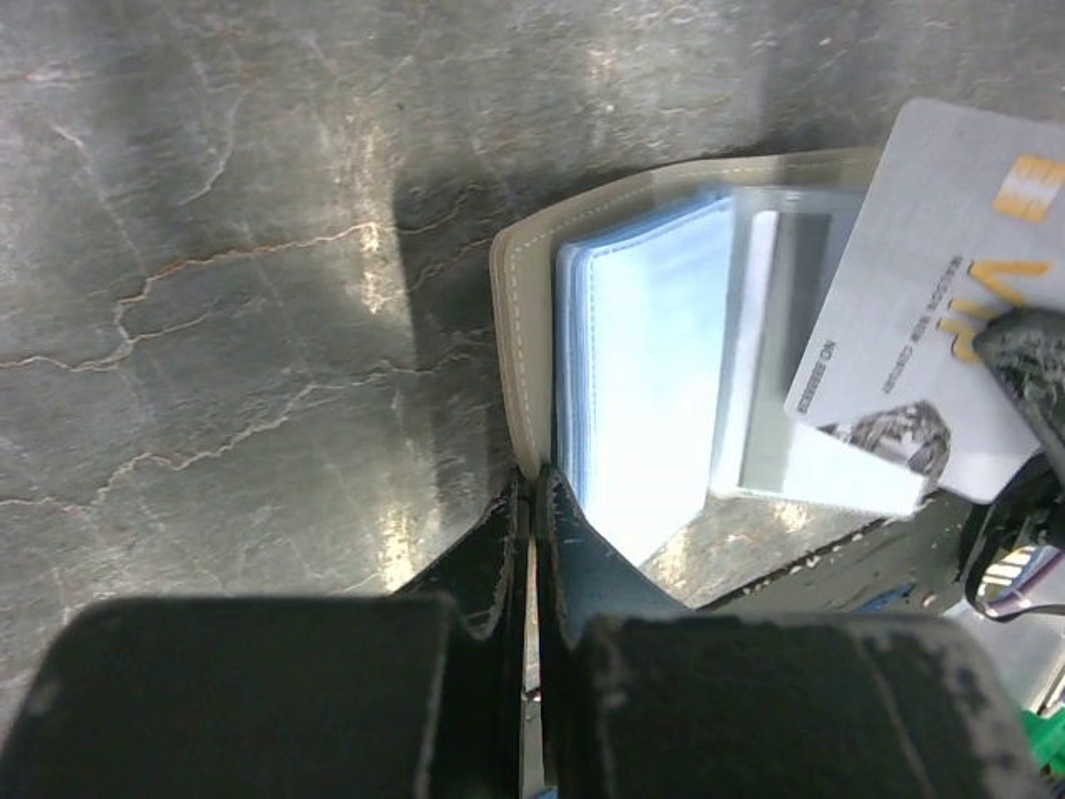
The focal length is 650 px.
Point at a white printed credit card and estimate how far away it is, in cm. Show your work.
Pixel: (956, 242)
Opposite edges: (896, 462), (1031, 121)
Size in the image = √((1031 - 896)² + (462 - 121)²) = 367 px
Physical size ≈ 7.8 cm
Distance from the camera = focal length · physical size / size in the image = 650 · 7.8 / 367 = 13.8 cm
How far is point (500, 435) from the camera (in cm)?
16.8
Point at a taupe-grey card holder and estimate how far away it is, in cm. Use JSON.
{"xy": [523, 250], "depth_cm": 12.3}
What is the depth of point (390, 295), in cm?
13.6
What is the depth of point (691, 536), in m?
0.23
